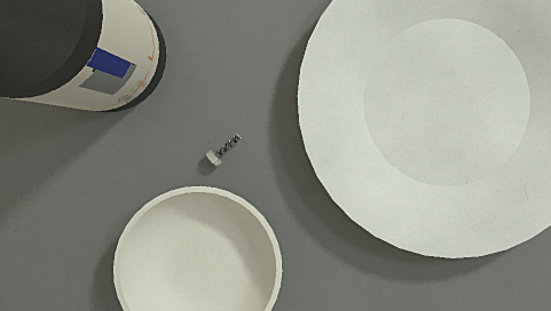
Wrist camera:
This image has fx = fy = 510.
1. closer one? the bolt at x=222, y=150 / the bottle at x=1, y=7
The bottle
2. How far is the bowl at x=197, y=269 from where the picture was taken? Give it in inches.
11.5 inches
3. Depth to the plate at x=454, y=100, please. Give it in inches.
11.0 inches
4. I'm checking: the surface at x=528, y=38 further than 8 inches from the camera?
Yep
